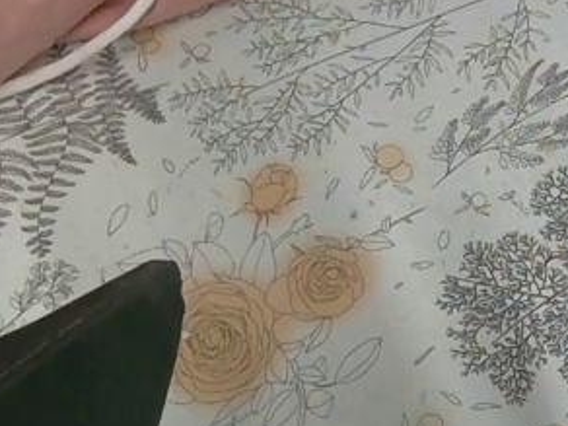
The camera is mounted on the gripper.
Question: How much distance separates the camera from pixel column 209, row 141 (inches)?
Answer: Roughly 12.6 in.

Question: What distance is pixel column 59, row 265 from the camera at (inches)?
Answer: 12.2 in or so.

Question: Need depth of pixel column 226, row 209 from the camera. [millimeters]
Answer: Pixel column 226, row 209 sits about 311 mm away.

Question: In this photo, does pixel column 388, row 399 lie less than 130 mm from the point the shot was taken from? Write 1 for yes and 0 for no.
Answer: 0

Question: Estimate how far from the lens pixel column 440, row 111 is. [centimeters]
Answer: It's about 31.5 cm away.

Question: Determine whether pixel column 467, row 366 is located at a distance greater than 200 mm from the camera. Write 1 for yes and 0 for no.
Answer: 1

